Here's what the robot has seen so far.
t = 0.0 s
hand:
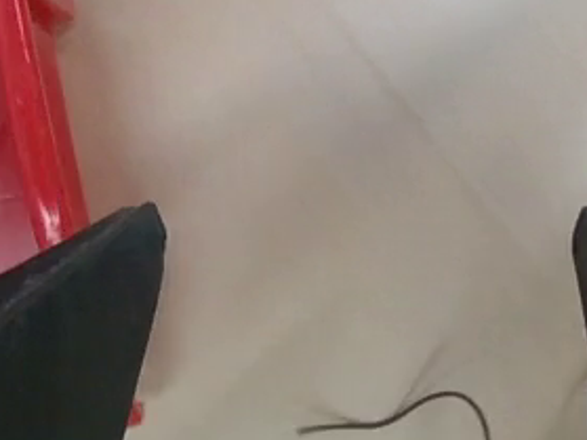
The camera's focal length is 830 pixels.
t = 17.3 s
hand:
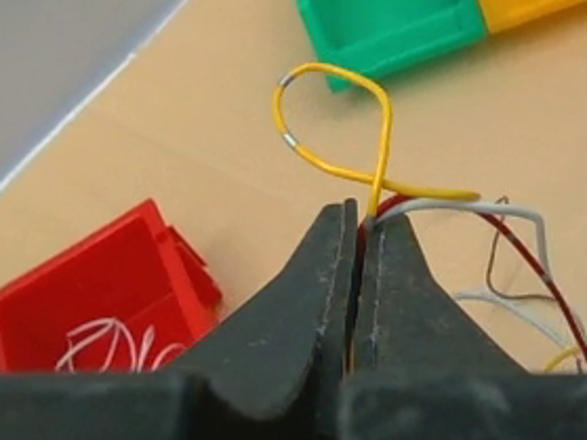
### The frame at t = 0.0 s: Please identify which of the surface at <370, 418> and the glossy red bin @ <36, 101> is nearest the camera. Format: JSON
{"value": "glossy red bin @ <36, 101>"}

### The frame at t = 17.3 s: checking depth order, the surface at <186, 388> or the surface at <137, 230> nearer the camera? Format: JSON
{"value": "surface at <186, 388>"}

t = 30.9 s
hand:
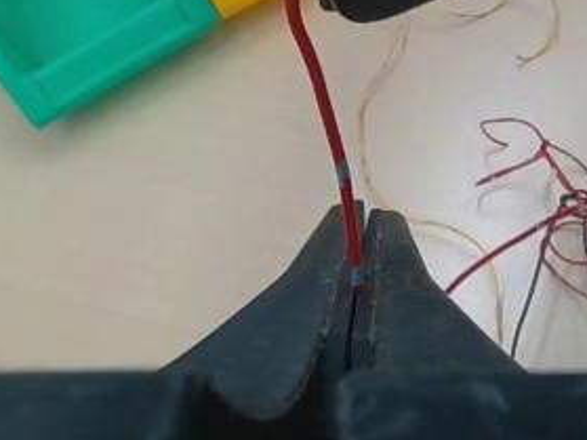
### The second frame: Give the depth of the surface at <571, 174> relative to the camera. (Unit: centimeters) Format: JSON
{"value_cm": 50.6}

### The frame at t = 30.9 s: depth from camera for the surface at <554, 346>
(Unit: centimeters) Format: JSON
{"value_cm": 38.5}

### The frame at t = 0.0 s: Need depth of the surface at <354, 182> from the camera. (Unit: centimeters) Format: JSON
{"value_cm": 31.1}

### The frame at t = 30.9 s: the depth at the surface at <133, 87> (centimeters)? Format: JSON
{"value_cm": 50.5}

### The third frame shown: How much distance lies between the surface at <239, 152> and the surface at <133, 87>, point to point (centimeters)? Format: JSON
{"value_cm": 8.5}

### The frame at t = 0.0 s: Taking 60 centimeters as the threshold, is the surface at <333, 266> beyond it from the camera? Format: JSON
{"value": false}

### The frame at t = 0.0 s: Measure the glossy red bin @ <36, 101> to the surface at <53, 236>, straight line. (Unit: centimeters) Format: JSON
{"value_cm": 3.6}

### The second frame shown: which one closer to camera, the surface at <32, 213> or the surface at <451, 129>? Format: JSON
{"value": "surface at <451, 129>"}

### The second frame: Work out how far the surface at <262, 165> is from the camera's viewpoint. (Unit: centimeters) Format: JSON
{"value_cm": 61.4}

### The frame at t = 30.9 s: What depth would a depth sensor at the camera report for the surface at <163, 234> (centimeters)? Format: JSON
{"value_cm": 46.1}

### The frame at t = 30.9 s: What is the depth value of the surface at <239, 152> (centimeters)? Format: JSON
{"value_cm": 46.9}

